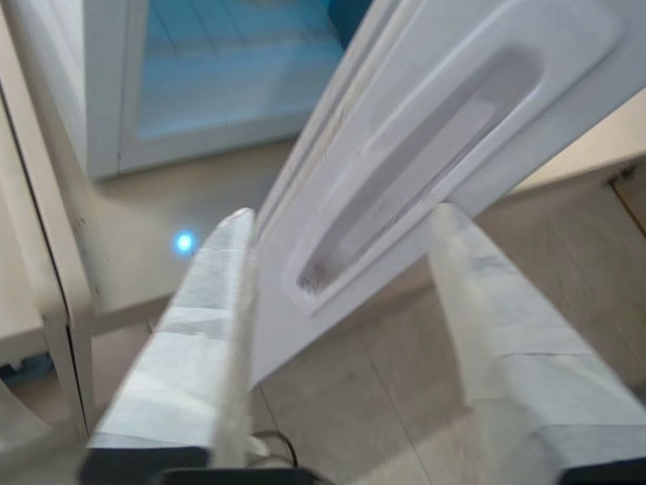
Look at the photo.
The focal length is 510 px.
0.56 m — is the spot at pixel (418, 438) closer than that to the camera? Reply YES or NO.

NO.

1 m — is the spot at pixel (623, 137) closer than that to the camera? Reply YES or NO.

YES.

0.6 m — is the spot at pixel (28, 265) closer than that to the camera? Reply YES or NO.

YES.

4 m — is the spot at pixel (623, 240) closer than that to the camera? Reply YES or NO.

YES.

